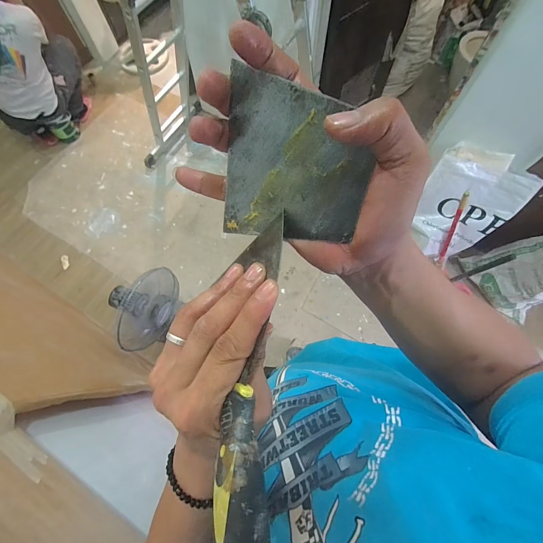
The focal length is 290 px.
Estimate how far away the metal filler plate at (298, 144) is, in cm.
19.4
